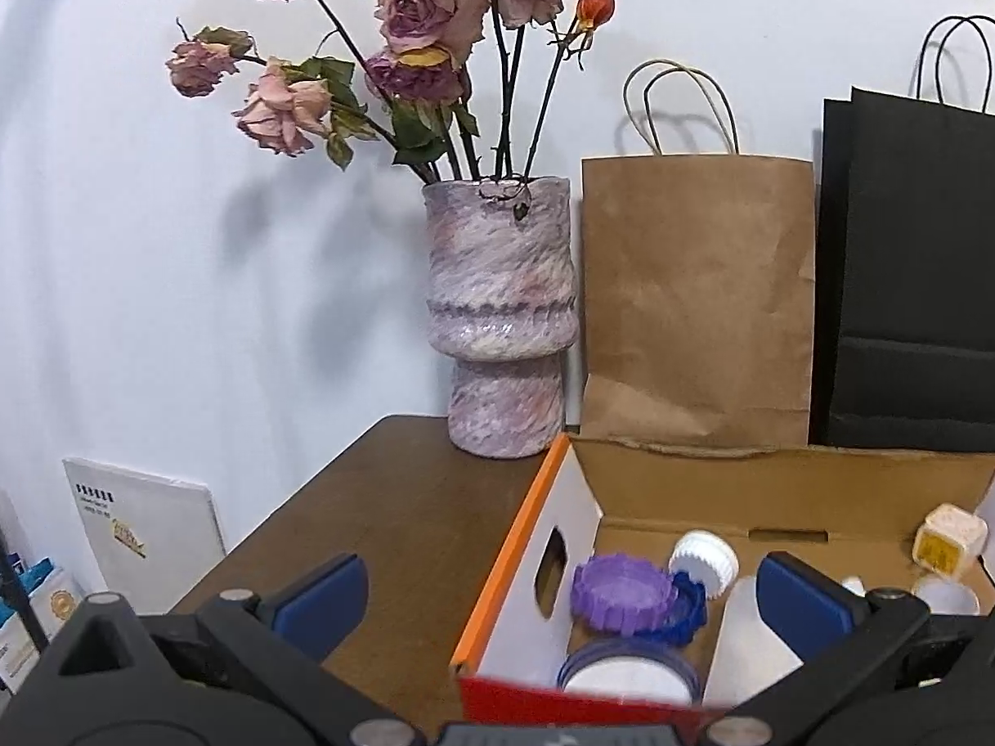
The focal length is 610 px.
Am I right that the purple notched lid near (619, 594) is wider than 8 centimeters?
No
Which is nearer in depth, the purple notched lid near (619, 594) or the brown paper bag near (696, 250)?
The purple notched lid, I think.
